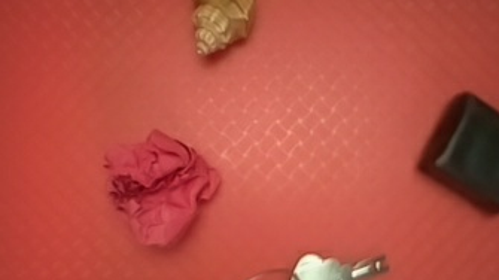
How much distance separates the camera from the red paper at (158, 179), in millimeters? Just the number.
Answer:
231
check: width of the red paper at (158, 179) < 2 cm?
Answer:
No
